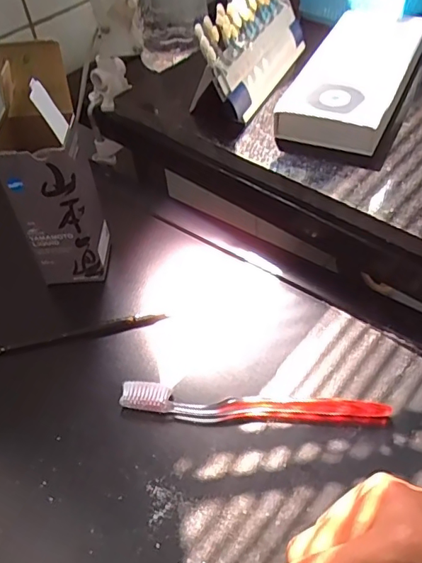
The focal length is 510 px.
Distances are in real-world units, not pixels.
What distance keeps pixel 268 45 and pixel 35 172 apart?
0.28m

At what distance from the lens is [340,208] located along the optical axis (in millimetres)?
403

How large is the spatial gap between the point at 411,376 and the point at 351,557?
0.18 meters

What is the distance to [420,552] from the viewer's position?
21.9 centimetres

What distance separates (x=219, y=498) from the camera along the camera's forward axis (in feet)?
1.07

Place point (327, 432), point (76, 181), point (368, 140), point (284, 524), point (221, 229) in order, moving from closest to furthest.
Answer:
point (284, 524)
point (327, 432)
point (76, 181)
point (368, 140)
point (221, 229)

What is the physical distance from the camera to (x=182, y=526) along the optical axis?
315 millimetres

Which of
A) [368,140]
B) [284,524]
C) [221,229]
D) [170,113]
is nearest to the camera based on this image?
[284,524]

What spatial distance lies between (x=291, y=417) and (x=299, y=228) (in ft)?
0.55

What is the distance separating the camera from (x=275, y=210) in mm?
449

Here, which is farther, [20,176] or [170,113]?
[170,113]

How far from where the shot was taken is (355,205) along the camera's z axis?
0.40 m

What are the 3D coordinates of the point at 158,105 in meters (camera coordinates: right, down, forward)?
(-0.066, -0.222, 0.642)

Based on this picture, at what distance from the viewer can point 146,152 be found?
53.3 cm

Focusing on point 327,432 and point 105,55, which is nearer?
point 327,432

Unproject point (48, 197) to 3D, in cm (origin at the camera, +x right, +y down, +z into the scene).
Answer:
(-12.4, -6.4, 38.6)

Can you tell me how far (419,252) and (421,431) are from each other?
0.415 feet

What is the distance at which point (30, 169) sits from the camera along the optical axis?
1.208 ft

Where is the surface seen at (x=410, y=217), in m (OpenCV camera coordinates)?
(0.148, -0.047, 0.379)

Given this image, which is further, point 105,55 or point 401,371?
point 105,55

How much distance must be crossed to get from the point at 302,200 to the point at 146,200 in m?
0.18

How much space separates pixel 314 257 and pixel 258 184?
0.265 feet

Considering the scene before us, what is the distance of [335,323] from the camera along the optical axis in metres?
0.41
